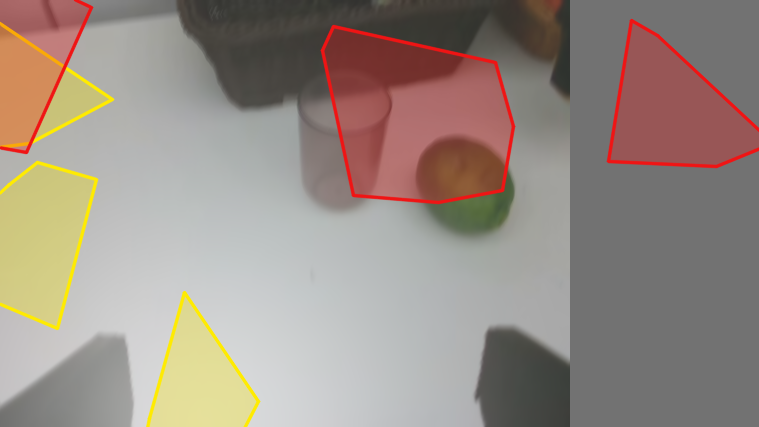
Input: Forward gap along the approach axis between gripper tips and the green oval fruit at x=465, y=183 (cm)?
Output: 23.4
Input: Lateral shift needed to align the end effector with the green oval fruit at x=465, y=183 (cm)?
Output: right: 14.2
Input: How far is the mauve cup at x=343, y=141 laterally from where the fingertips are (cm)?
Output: right: 4.2
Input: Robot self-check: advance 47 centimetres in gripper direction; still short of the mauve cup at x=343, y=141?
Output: no
